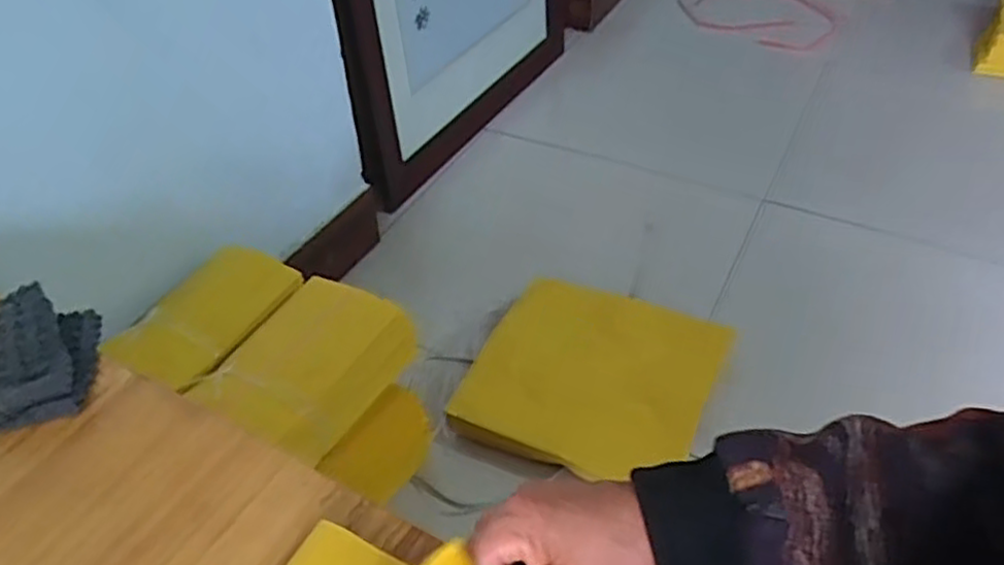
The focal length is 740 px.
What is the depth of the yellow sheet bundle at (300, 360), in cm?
80.0
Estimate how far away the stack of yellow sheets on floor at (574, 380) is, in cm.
103.3
